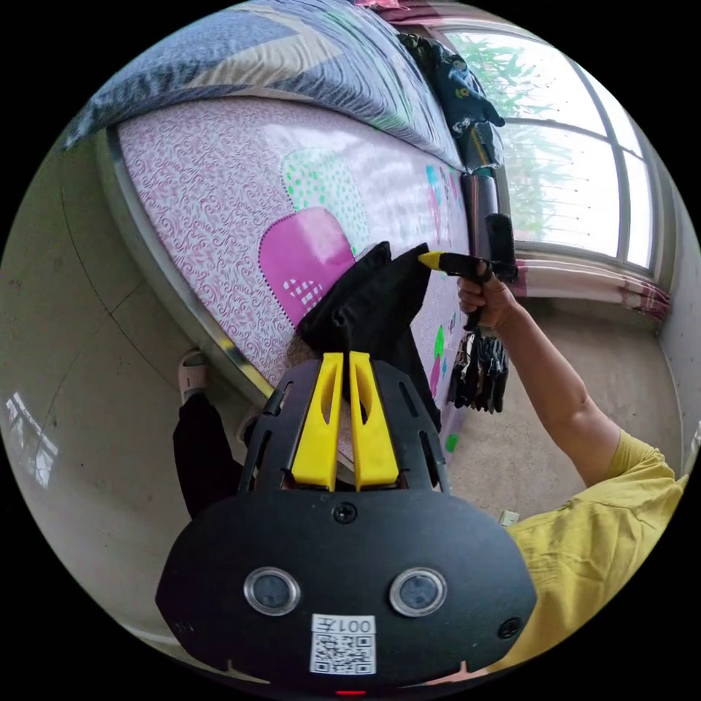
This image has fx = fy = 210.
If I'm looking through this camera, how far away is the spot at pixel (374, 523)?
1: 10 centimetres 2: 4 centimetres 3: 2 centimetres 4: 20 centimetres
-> 2
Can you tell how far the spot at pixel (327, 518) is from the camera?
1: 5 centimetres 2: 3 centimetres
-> 1
